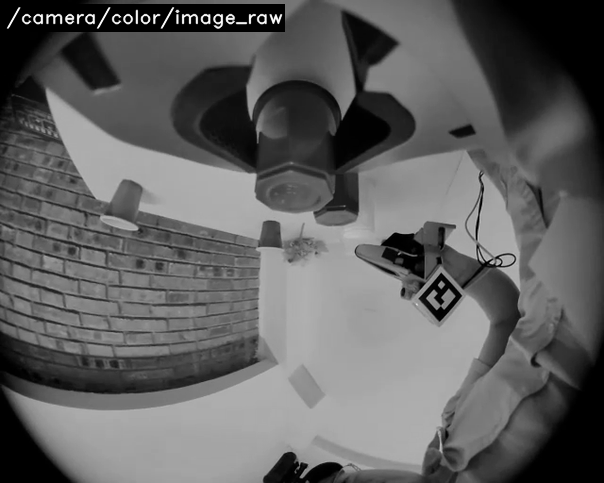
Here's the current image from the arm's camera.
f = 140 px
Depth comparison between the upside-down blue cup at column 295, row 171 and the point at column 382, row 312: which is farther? the point at column 382, row 312
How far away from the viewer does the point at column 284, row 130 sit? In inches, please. 2.6 inches
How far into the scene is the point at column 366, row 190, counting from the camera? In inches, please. 7.4 inches
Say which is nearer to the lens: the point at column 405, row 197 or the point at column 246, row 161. the point at column 246, row 161
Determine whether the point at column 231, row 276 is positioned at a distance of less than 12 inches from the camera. no
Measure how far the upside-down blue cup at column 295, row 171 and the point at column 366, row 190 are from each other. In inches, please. 6.5 inches
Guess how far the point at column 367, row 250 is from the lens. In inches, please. 9.5 inches
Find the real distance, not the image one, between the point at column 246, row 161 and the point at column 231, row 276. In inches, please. 27.9 inches
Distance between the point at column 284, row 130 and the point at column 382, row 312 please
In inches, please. 28.2 inches
